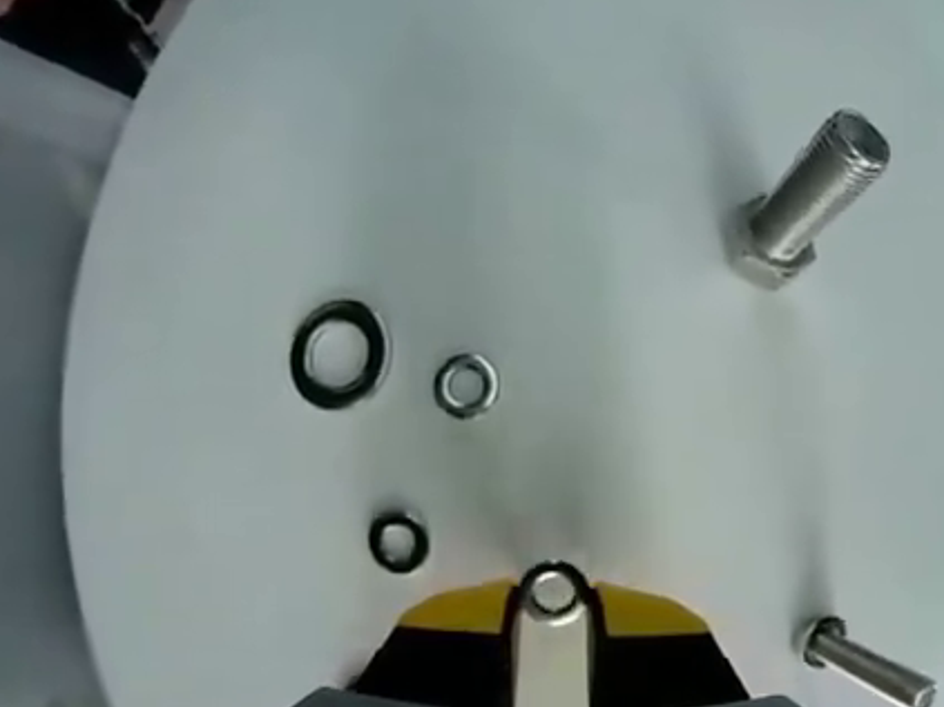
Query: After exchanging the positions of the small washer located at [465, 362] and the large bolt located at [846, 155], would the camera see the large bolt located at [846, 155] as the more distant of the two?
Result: yes
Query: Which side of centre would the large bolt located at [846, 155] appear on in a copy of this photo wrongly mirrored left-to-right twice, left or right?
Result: right
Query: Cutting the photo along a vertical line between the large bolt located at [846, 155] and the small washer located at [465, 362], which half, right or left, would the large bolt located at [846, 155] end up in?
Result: right
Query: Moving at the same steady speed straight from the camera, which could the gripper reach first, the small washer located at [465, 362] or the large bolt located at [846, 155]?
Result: the large bolt
